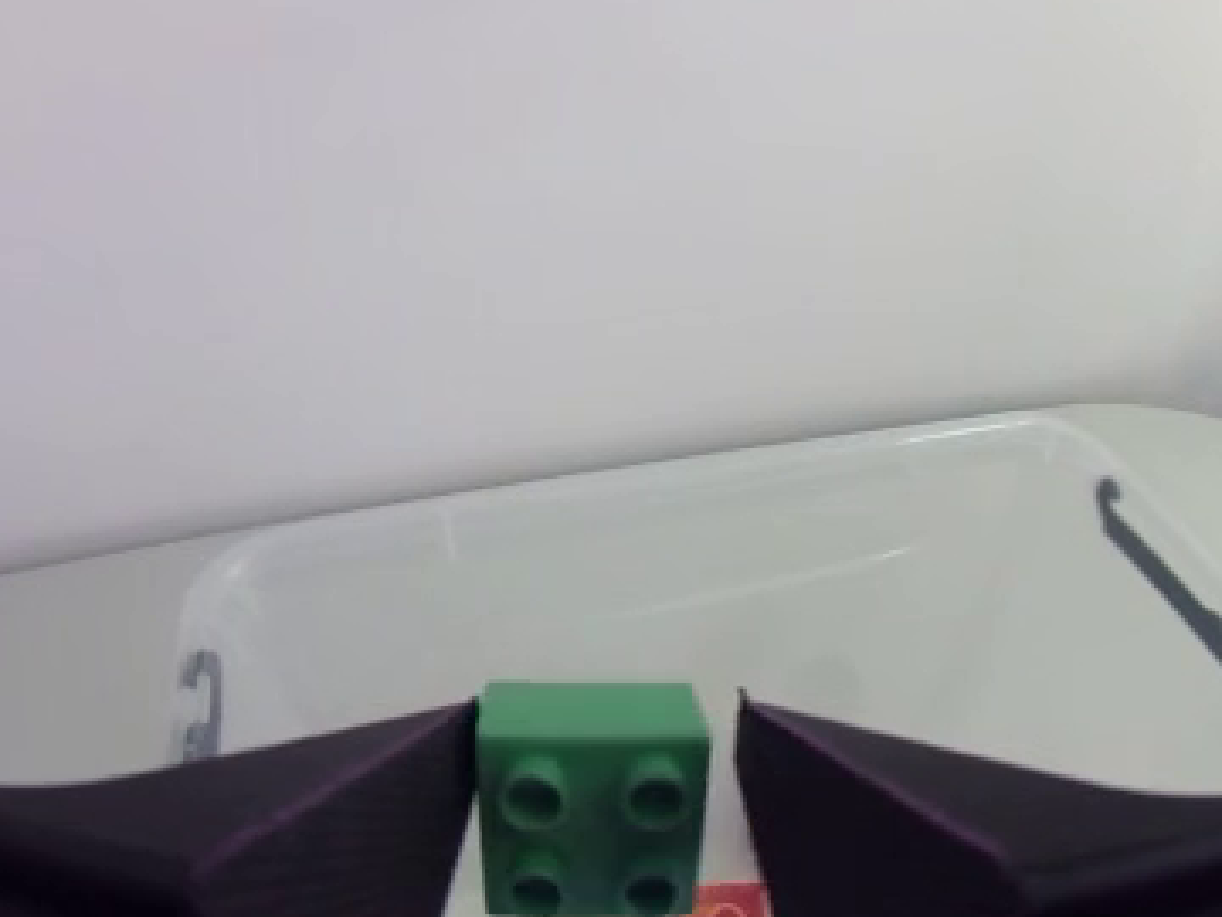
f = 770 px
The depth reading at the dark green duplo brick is 9.5 centimetres.
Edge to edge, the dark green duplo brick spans 3.0 centimetres.
